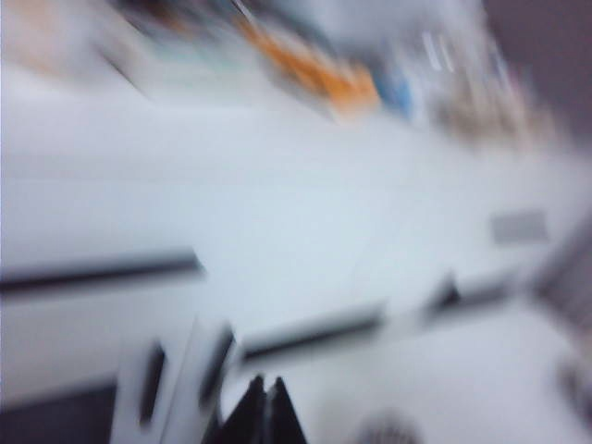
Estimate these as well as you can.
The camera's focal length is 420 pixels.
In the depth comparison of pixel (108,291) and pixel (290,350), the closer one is pixel (108,291).
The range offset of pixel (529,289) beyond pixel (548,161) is 0.354 metres.
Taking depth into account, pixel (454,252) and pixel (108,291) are 0.472 metres apart.
